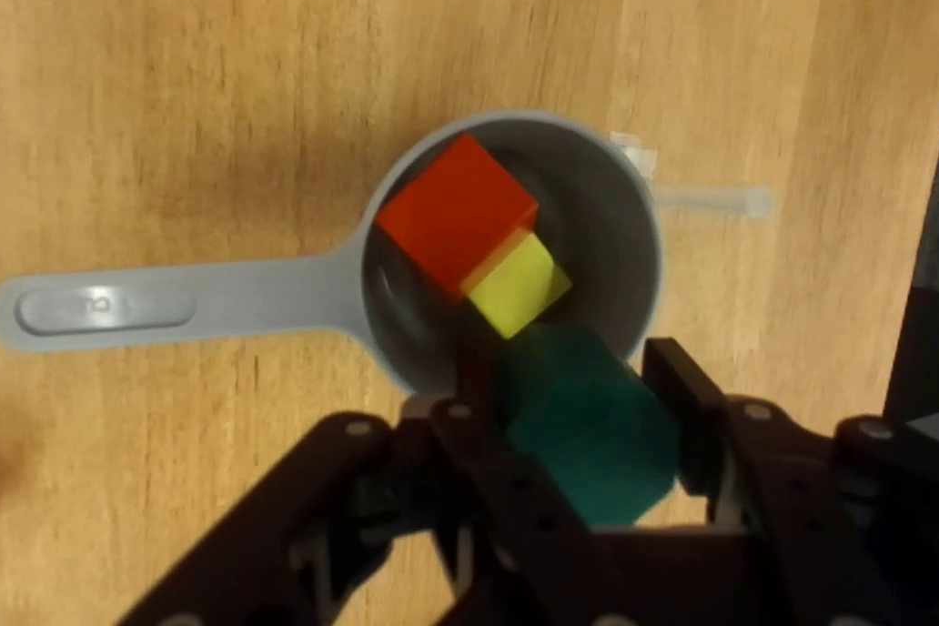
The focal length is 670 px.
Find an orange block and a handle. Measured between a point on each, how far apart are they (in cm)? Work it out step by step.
Orange block: pixel (464, 206), depth ~ 16.8 cm
Handle: pixel (229, 299), depth ~ 16.3 cm
Offset across the image ~ 6.2 cm
Depth offset = 16.8 - 16.3 = 0.5 cm
Straight-line distance = sqrt(offset across the image**2 + depth offset**2) = sqrt(6.2**2 + 0.5**2) = 6.2 cm
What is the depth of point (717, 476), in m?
0.13
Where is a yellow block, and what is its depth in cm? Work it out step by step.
Pixel: (525, 283)
Edge pixels: (484, 317), (552, 257)
Apparent span = sqrt((552 - 484)**2 + (317 - 257)**2) = 91 px
True span ~ 2.8 cm
Distance from the camera = focal length * true span / apparent span = 670 * 2.8 / 91 = 20.6 cm
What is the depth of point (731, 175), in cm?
25.0
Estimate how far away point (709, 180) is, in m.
0.25
